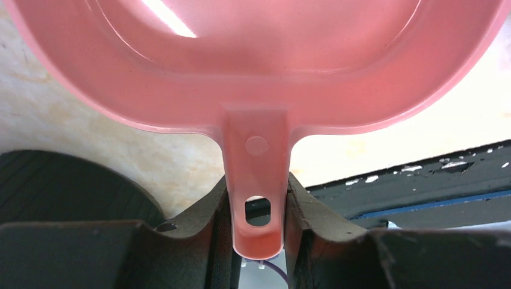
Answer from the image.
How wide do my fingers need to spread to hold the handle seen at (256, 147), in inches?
around 1.0 inches
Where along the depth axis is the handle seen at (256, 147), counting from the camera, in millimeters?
around 102 millimeters
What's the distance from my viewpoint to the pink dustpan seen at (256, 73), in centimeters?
around 11.4 centimeters
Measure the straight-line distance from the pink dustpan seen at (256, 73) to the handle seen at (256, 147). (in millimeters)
around 34 millimeters
